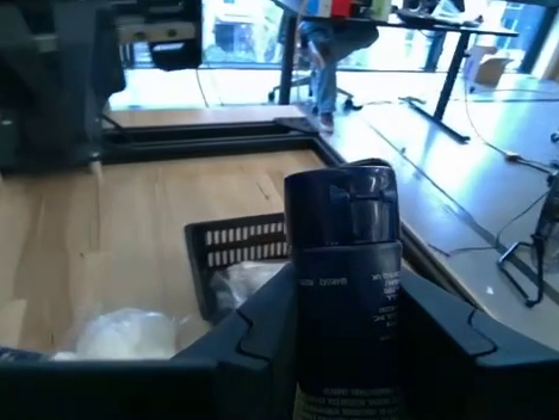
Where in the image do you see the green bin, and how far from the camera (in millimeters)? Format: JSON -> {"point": null, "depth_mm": null}
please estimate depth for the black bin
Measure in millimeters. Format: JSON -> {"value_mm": 374}
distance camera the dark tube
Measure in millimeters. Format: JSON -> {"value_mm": 81}
